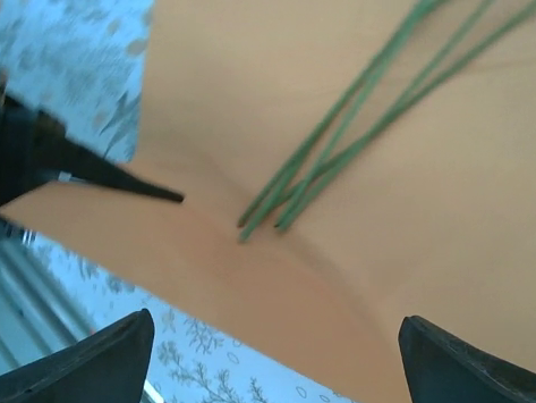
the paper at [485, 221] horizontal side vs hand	right
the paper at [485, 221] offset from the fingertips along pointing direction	13.6 centimetres
